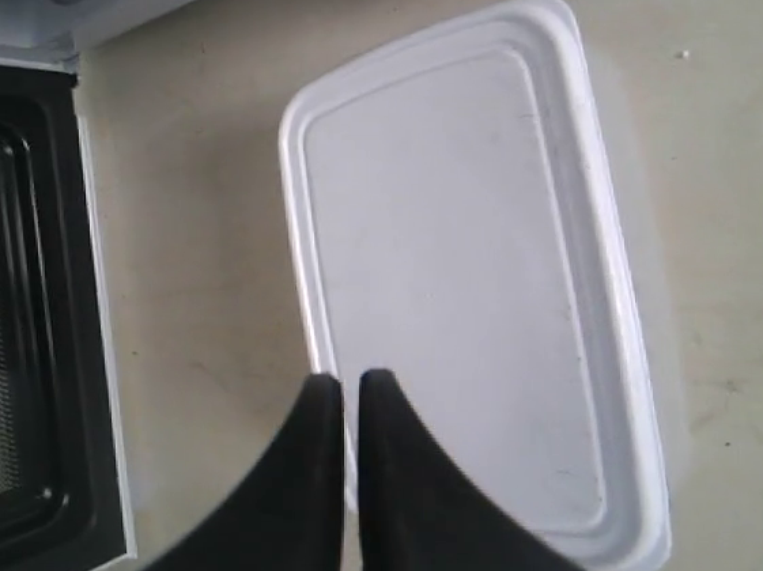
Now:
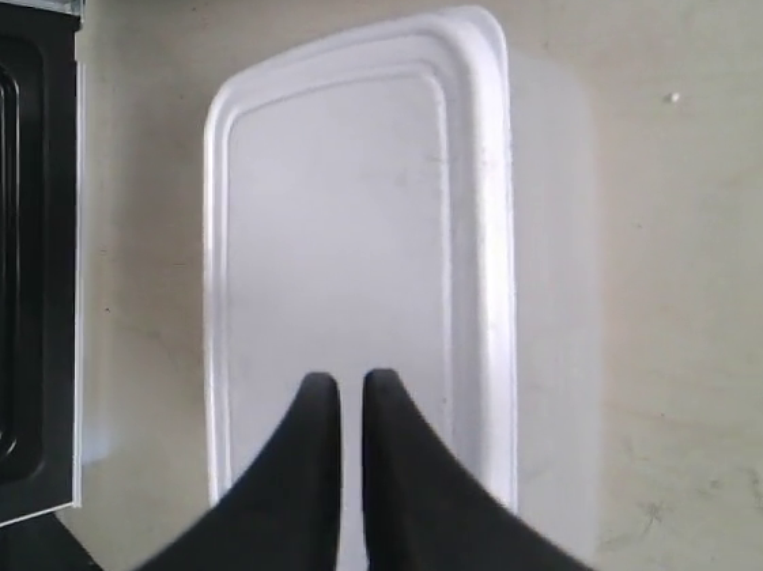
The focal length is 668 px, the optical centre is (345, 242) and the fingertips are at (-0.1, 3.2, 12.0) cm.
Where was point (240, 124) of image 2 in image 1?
[314, 127]
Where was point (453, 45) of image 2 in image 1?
[533, 22]
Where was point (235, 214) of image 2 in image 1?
[320, 208]
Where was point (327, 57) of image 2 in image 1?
[403, 55]
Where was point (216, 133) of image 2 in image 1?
[291, 139]
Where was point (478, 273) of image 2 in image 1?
[587, 196]
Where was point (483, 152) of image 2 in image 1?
[575, 99]
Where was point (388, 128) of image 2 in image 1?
[475, 100]
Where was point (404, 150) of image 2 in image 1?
[494, 114]
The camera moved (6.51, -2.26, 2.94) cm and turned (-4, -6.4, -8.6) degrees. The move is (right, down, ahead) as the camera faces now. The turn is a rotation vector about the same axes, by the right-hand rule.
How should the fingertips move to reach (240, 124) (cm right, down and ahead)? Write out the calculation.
Match in image 1: (314, 127)
Lens distortion: small
Without the rotation = (314, 127) rotated by (4, 6.4, 8.6) degrees = (410, 80)
Shift in x = 410 - 240 = 170 px
Pixels from centre = 410 - 345 = 65 px
Depth = (focal length · move right - pixels from centre · move ahead) / shift = (668 · 6.51 - 65 · 2.94) / 170 = (4348.68 - 191.1) / 170 = 4157.58 / 170 = 24.5 cm
Right of the camera = (x - centre x) · depth / focal length = (240 - 345) · 24.5 / 668 = -3.9 cm
Down from the camera = (y - centre y) · depth / focal length = (124 - 242) · 24.5 / 668 = -4.3 cm
From the fingertips = (right, down, depth) - fingertips = (-3.9, -4.3, 24.5) - (-0.1, 3.2, 12.0) = (-3.8, -7.5, 12.5) cm
Is that point where the fingertips would close? no
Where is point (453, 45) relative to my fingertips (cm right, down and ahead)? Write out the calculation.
Match in image 1: (533, 22)
Lens distortion: small
Without the rotation = (533, 22) rotated by (4, 6.4, 8.6) degrees = (659, -3)
Shift in x = 659 - 453 = 206 px
Pixels from centre = 659 - 345 = 314 px
Depth = (focal length · move right - pixels from centre · move ahead) / shift = (668 · 6.51 - 314 · 2.94) / 206 = (4348.68 - 923.16) / 206 = 3425.52 / 206 = 16.6 cm
Right of the camera = (x - centre x) · depth / focal length = (453 - 345) · 16.6 / 668 = 2.7 cm
Down from the camera = (y - centre y) · depth / focal length = (45 - 242) · 16.6 / 668 = -4.9 cm
From the fingertips = (right, down, depth) - fingertips = (2.7, -4.9, 16.6) - (-0.1, 3.2, 12.0) = (2.8, -8.1, 4.6) cm
Is that point where the fingertips would close? no
